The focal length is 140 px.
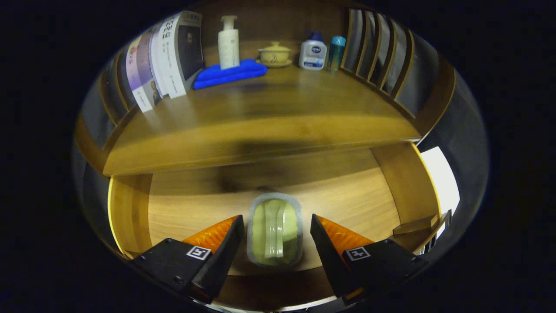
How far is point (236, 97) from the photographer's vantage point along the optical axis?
0.641 feet

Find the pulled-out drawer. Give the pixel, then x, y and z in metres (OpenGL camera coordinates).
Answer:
[347,191], at (0.115, -0.058, -0.223)

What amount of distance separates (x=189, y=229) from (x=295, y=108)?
0.893 feet

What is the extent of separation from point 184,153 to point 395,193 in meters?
0.35

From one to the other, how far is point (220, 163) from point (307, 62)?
31.9cm

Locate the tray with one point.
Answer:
[275, 230]

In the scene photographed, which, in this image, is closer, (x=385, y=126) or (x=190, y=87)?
(x=385, y=126)

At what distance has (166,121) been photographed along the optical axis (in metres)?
0.16

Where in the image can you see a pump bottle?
[228, 42]

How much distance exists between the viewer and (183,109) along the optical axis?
0.18 m

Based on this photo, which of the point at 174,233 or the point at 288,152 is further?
the point at 174,233

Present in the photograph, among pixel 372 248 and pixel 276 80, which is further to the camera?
pixel 276 80

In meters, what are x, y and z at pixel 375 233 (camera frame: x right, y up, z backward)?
(0.163, -0.141, -0.176)

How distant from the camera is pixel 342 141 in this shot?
14.7 centimetres

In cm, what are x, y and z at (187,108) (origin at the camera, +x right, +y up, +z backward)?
(-15.3, 10.2, -18.0)

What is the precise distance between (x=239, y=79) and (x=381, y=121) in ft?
0.93

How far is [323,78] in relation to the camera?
0.27 m

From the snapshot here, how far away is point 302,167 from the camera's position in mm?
247

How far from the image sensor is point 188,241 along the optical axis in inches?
3.06

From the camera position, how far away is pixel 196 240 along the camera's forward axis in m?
0.08
